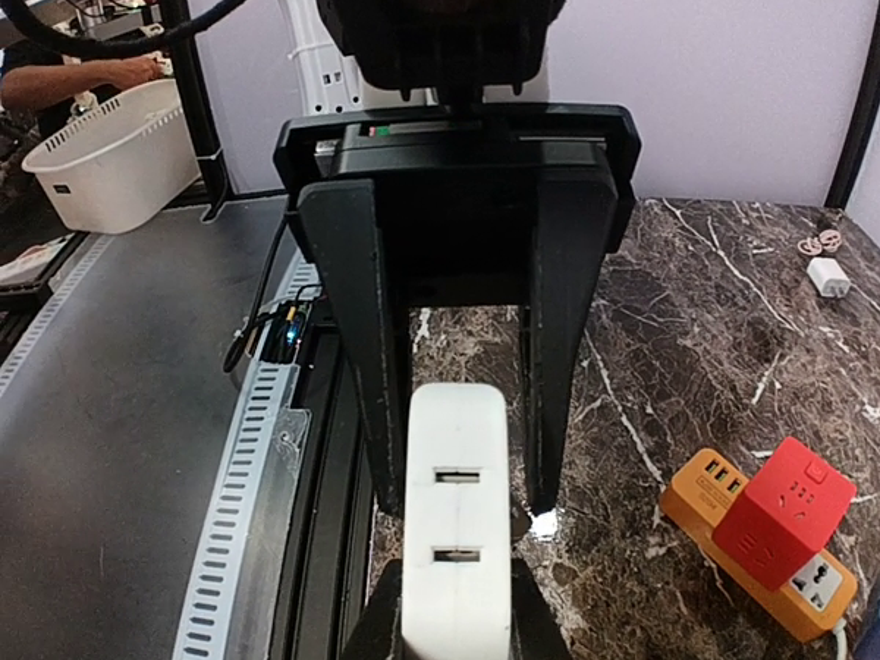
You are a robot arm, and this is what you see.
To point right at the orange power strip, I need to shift 22.9 centimeters to the right and 17.2 centimeters down.
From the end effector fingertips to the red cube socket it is 22.1 centimeters.
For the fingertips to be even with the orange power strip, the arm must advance 7.3 centimeters.
